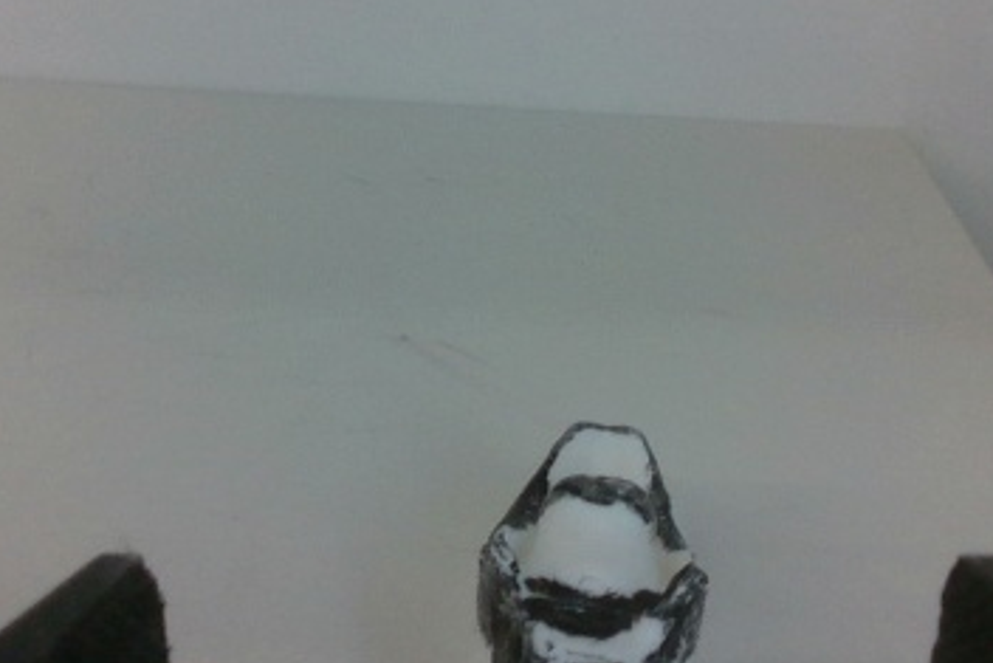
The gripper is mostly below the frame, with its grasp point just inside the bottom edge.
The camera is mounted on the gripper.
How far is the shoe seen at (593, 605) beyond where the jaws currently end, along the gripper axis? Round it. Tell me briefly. 4 inches in the pointing direction.
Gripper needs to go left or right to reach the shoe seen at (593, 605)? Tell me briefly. From what I can see, right.
